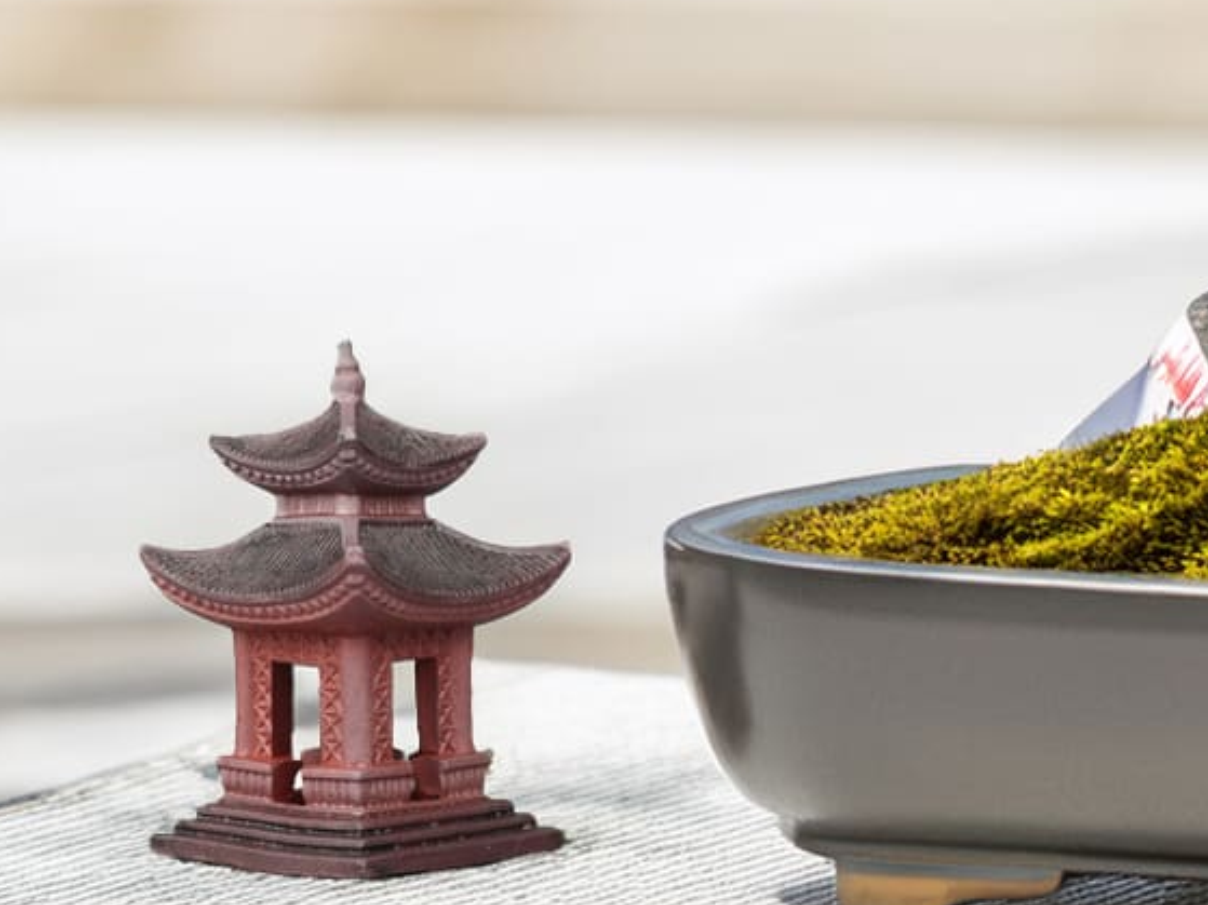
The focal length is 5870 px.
breadth of the miniature pagoda located at <355, 638> (centimetres):
7.3
the wooden pot foot located at <930, 890> camera range (centimetres):
109.3
estimated depth of the pagoda lower roof located at <355, 571> (centimetres):
111.7
